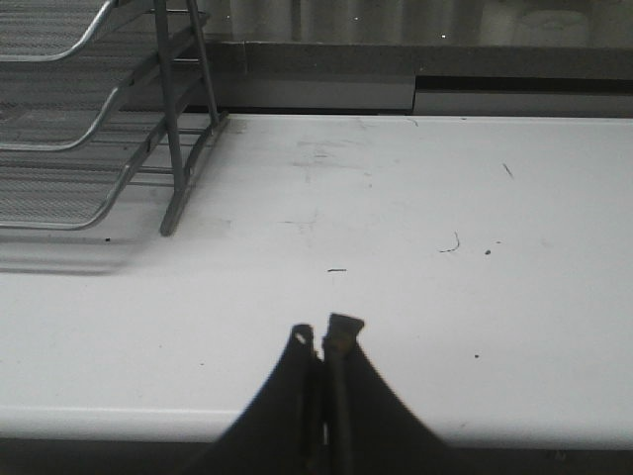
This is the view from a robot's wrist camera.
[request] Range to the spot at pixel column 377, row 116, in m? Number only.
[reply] 0.674
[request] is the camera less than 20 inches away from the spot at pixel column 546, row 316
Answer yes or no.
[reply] yes
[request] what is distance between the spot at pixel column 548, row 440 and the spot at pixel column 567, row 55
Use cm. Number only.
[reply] 50.8
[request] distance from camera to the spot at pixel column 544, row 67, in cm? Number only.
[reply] 62.0
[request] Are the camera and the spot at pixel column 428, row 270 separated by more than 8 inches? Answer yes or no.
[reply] yes
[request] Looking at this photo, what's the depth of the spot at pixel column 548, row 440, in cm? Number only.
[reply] 27.2
